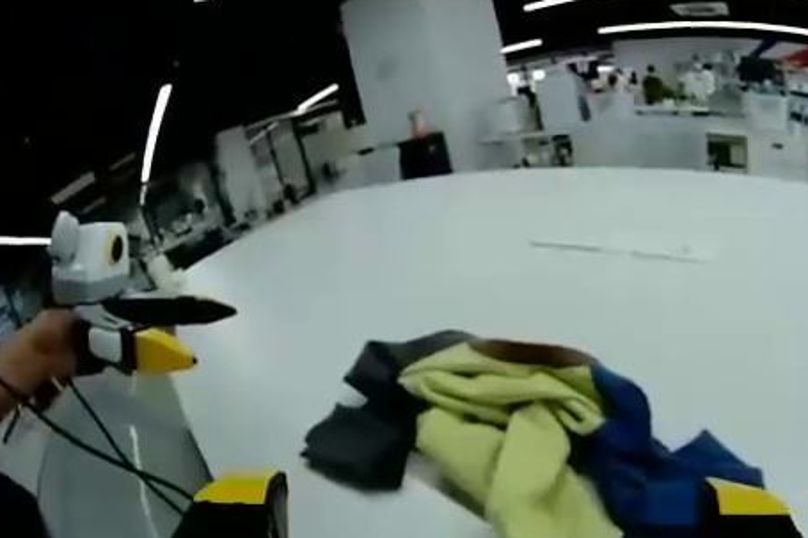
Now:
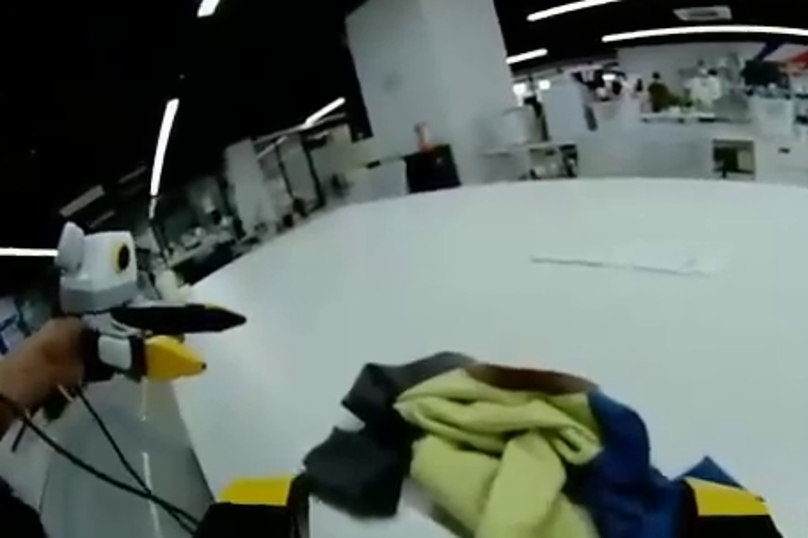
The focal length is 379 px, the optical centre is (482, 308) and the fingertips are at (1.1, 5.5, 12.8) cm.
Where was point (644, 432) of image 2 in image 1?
[646, 404]
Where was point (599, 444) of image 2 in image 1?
[602, 415]
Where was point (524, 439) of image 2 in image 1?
[529, 410]
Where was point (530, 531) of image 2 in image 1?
[539, 498]
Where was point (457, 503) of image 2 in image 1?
[464, 475]
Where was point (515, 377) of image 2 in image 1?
[518, 351]
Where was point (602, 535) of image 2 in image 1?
[607, 503]
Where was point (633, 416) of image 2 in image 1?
[634, 389]
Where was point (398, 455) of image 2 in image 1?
[403, 429]
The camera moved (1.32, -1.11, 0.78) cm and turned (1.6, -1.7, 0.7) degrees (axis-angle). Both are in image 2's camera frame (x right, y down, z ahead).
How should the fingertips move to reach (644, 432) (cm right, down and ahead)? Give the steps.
Match in image 1: (646, 404)
Lens distortion: too large to triangulate
Estimated depth ≈ 22.0 cm
Right of the camera ≈ 10.5 cm
Down from the camera ≈ 8.0 cm
From the fingertips = (right, down, depth) - fingertips = (10.5, 8.0, 22.0) - (1.1, 5.5, 12.8) = (9.4, 2.5, 9.2) cm
Would closing now pinch that exact spot? no
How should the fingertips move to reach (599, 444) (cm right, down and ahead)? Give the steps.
Match in image 1: (602, 415)
Lens distortion: small
Corrected for the turn = (602, 415) rotated by (-1.6, 1.7, -0.7) degrees = (617, 426)
Disparity in x = 617 - 599 = 18 px
Pixels from centre = 617 - 482 = 135 px
Depth = (focal length * move right - pixels from centre * move ahead) / disparity = (379 * 1.32 - 135 * 0.78) / 18 = (500.28 - 105.3) / 18 = 394.98 / 18 = 21.9 cm
Right of the camera ≈ 7.3 cm
Down from the camera ≈ 8.6 cm
From the fingertips = (right, down, depth) - fingertips = (7.3, 8.6, 21.9) - (1.1, 5.5, 12.8) = (6.2, 3.1, 9.1) cm
Would closing now pinch that exact spot? no
